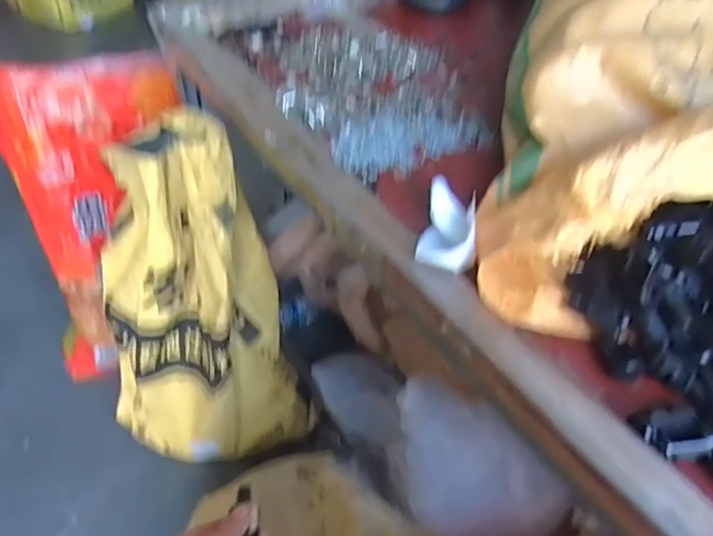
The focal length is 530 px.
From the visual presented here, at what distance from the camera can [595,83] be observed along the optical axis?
0.58m

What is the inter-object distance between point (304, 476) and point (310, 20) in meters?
0.81

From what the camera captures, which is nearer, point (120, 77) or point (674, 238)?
point (674, 238)

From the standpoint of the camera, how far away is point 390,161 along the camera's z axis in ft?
2.23

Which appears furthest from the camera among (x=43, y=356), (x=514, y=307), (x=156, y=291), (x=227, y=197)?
(x=43, y=356)

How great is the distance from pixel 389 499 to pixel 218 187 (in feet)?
2.13

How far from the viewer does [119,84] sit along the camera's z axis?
103.1 cm

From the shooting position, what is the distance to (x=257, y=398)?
1081 millimetres

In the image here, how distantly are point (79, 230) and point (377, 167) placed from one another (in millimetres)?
706

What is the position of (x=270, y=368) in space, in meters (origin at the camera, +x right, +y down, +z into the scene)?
(-0.172, 0.201, 1.069)

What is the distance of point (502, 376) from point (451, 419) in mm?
371

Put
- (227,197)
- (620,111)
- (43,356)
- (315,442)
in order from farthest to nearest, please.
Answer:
(43,356)
(315,442)
(227,197)
(620,111)

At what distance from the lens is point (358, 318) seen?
44.97 inches

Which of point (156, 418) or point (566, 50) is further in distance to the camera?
point (156, 418)

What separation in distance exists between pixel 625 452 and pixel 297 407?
0.83 m

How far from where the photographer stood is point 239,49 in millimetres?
895

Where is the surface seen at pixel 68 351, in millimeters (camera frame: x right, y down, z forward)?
(-692, 201, 1282)

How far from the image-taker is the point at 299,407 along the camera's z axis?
1.14 m

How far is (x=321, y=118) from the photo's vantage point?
0.74 metres

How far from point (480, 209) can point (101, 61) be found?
0.91 metres

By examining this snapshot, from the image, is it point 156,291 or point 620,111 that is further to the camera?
point 156,291

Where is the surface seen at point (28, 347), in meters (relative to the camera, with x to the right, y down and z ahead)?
(-0.823, 0.199, 1.340)

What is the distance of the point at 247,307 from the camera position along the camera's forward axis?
101.2 cm
